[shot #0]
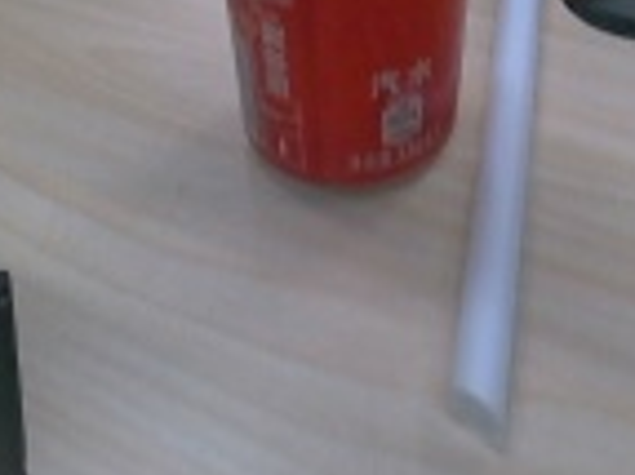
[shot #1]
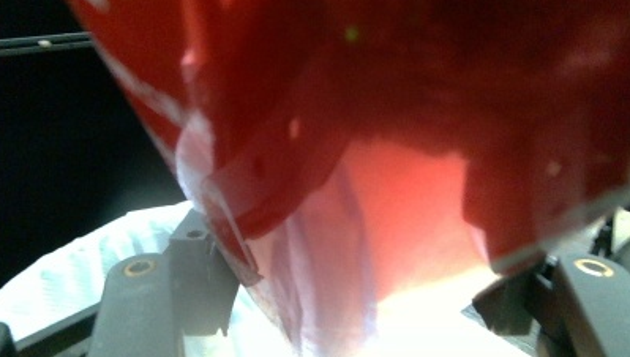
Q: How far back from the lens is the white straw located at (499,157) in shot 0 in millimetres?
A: It's roughly 250 millimeters from the lens.
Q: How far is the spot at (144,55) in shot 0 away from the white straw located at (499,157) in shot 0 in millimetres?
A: It's about 111 millimeters.
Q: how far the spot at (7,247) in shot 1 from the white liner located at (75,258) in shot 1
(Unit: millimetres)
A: Just about 1022 millimeters.
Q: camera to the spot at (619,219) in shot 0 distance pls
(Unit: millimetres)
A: 241 millimeters from the camera.
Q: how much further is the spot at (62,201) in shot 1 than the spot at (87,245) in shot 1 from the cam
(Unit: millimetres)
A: It's 755 millimeters deeper.
